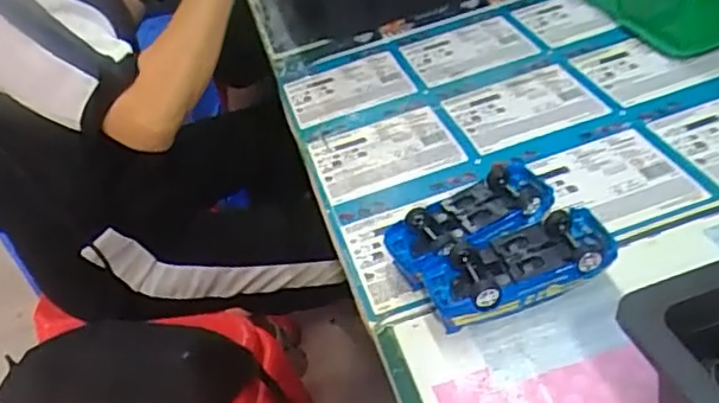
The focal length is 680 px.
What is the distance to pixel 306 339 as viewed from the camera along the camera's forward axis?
1462 mm

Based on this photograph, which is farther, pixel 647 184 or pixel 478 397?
pixel 647 184

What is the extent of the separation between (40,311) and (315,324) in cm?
57.1

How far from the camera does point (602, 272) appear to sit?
0.504 metres

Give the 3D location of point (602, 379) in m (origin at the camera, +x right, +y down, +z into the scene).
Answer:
(0.157, 0.116, 0.442)

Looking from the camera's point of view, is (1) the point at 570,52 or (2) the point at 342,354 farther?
(2) the point at 342,354

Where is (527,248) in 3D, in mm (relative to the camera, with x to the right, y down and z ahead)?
(123, 34, 499)

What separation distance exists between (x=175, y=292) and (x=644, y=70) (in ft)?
2.145

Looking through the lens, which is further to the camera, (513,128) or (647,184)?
(513,128)

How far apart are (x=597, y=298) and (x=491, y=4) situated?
0.685 metres

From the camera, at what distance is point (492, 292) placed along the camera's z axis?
1.528 feet

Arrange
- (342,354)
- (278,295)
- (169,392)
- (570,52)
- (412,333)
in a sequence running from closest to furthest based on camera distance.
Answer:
(412,333) → (169,392) → (570,52) → (278,295) → (342,354)

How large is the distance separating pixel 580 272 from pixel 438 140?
0.857 ft

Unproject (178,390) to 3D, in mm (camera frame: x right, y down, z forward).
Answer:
(-174, 182, 657)

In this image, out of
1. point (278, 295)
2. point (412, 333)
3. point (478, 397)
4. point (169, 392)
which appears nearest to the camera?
point (478, 397)

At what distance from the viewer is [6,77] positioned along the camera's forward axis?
2.632 feet

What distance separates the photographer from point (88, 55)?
2.551ft

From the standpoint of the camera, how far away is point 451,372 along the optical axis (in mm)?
464

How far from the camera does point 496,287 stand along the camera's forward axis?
0.468 metres

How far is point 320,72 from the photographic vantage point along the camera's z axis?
0.880 m

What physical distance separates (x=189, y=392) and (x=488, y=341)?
32.2 cm

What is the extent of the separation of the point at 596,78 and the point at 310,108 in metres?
0.327

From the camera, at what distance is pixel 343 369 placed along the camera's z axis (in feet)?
4.699
